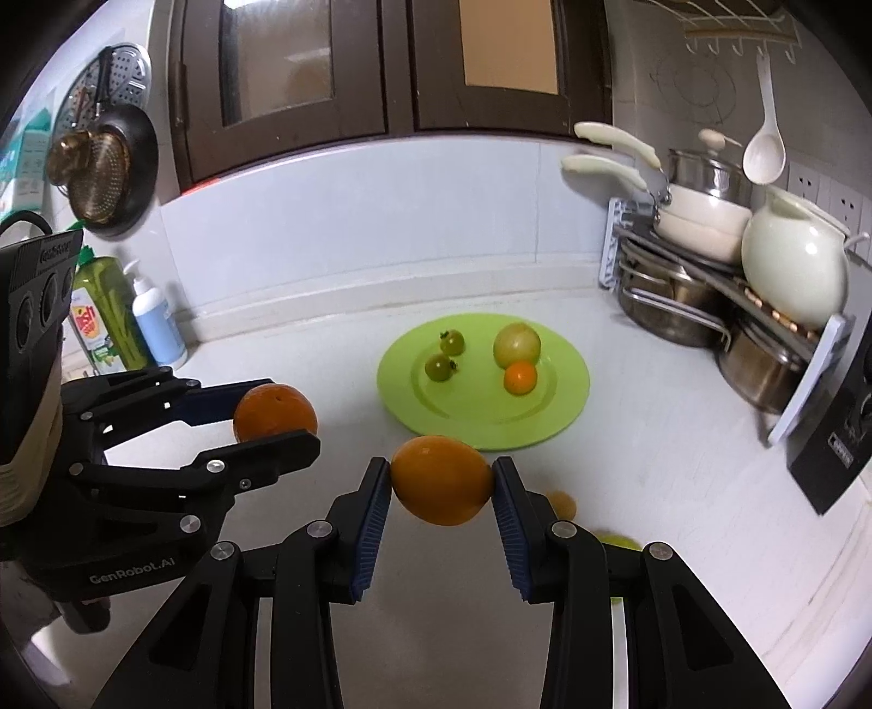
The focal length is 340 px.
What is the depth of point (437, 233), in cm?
46.1
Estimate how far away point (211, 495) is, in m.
0.085
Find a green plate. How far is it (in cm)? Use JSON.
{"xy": [470, 407], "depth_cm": 31.9}
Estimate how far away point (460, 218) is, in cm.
45.2
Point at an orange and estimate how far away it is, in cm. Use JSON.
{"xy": [440, 478], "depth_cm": 10.2}
